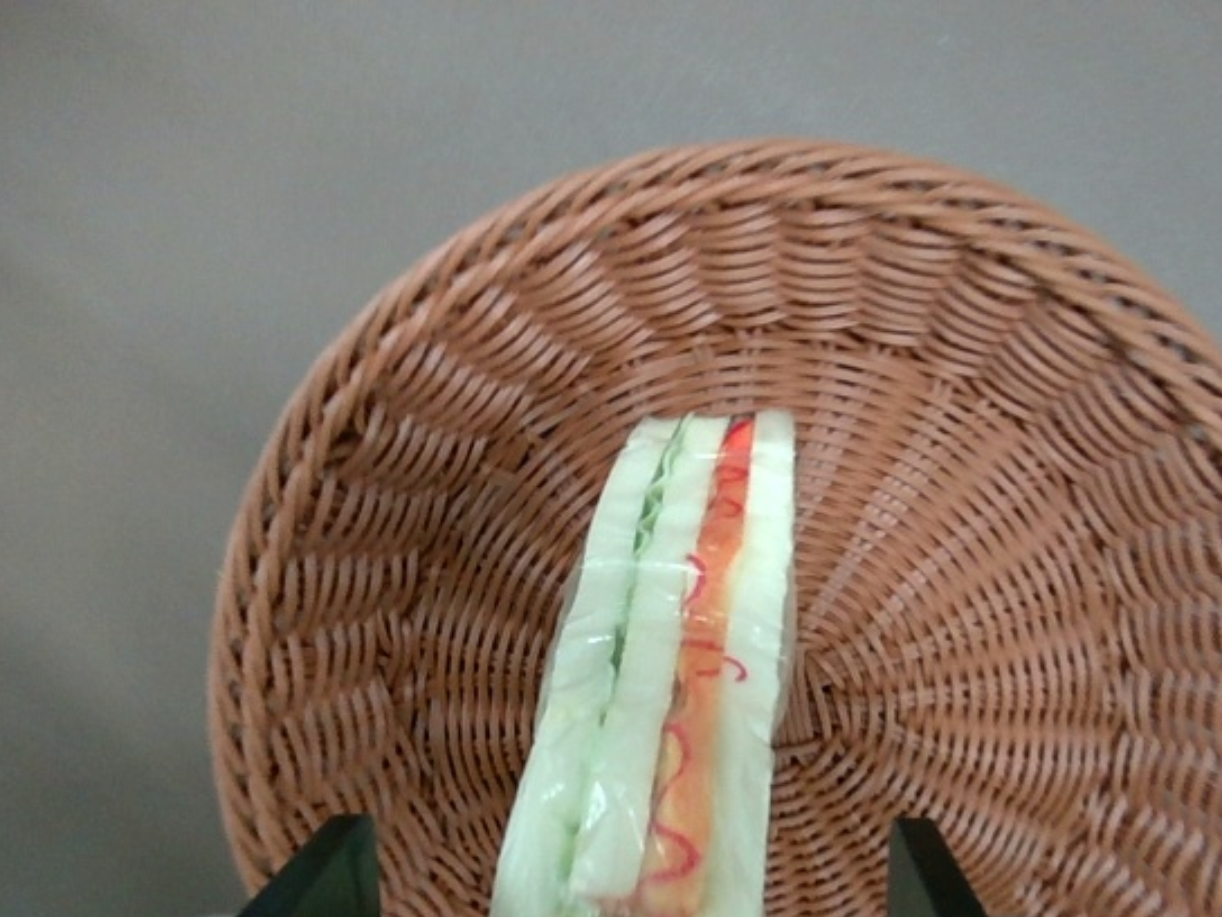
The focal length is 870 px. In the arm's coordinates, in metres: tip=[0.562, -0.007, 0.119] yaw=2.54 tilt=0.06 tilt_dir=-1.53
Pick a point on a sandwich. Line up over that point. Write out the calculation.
Sandwich: pixel (657, 729)
Going straight down, the gripper lands at: (640, 830)
Offset right in the image ~ 0.003 m
Offset up in the image ~ 0.015 m
Image right, in the arm's axes = (cos(yaw), sin(yaw)) = (cos(2.54), sin(2.54)) = (-0.824, 0.566)
Image up, in the arm's axes = (-sin(yaw), cos(yaw)) = (-0.566, -0.824)
Move = offset right * image right + offset up * image up = 0.003 * (-0.824, 0.566) + 0.015 * (-0.566, -0.824) = (-0.011, -0.011) m
Goal = tip + move = (0.562, -0.007) + (-0.011, -0.011) = (0.551, -0.018) m
Distance to move = sqrt((-0.011)**2 + (-0.011)**2) = 0.016 m
Lined up before the move (within 0.02 m)? 0.016 < 0.02, so yes
